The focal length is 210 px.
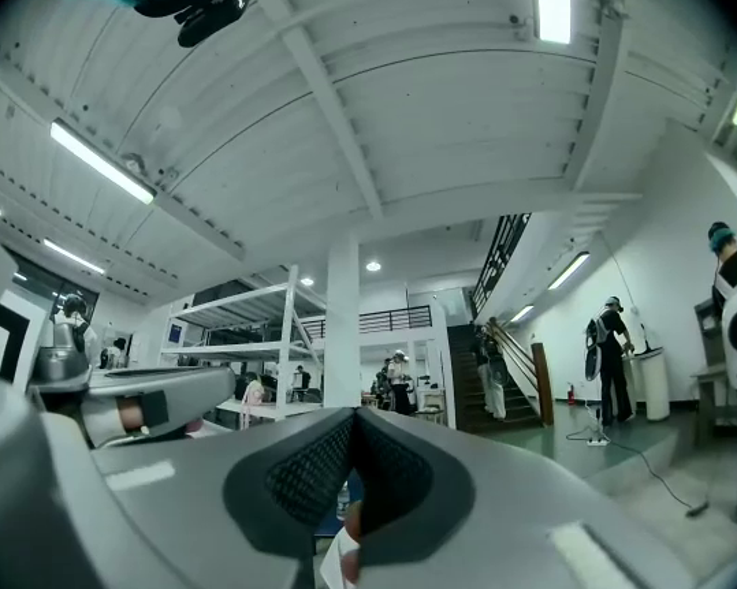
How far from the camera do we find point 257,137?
53.61 inches

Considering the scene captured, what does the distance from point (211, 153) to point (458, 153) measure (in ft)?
7.168

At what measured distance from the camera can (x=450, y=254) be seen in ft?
25.537

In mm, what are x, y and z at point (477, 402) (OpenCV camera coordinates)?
(1995, 1916, 3231)

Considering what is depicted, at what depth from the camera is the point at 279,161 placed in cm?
160.6

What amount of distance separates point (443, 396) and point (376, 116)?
3884 millimetres

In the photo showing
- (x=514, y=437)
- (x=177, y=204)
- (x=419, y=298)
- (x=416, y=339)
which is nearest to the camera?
(x=177, y=204)

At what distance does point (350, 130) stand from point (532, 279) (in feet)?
13.525

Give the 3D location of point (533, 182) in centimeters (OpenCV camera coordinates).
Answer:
(172.2, -119.0, 172.1)

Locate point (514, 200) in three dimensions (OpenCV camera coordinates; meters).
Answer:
(1.456, -0.956, 1.761)

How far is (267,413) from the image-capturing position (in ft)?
3.517

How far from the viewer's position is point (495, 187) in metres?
1.835

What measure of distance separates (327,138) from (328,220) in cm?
94.1

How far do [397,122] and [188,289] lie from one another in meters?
4.209

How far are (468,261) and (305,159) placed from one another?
7.434 meters

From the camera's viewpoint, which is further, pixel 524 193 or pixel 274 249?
pixel 274 249

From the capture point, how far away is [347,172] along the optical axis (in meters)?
1.789

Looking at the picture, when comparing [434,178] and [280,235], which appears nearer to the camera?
[434,178]

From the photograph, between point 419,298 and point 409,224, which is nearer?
point 409,224

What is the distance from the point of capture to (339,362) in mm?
1585

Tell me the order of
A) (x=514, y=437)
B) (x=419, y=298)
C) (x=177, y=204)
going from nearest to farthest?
(x=177, y=204)
(x=514, y=437)
(x=419, y=298)

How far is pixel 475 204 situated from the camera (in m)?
1.870

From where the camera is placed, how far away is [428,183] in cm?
190.2
